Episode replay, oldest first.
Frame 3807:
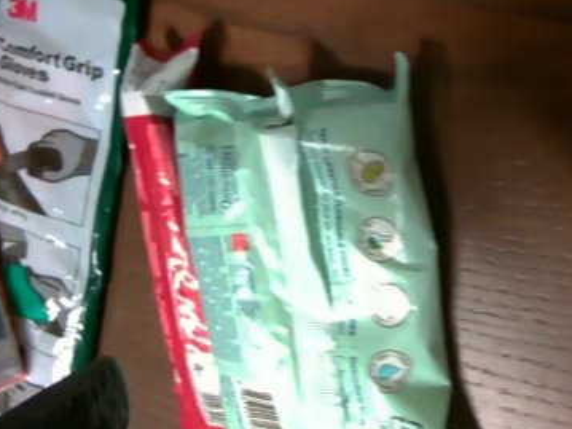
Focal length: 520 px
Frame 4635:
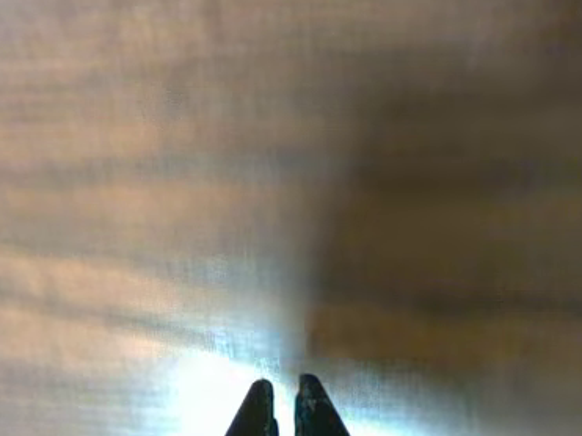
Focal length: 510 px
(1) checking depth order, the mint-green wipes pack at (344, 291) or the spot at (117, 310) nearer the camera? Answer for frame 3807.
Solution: The mint-green wipes pack at (344, 291).
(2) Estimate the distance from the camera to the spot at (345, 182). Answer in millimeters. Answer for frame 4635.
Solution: ~113 mm.
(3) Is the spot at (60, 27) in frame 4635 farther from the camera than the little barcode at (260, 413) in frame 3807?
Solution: No.
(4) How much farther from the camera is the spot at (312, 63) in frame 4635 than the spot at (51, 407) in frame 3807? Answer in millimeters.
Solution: 34 mm.
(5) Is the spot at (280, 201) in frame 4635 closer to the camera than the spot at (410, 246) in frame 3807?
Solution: Yes.
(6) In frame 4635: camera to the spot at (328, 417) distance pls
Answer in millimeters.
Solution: ~75 mm.
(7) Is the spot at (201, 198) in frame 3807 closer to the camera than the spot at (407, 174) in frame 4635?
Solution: No.
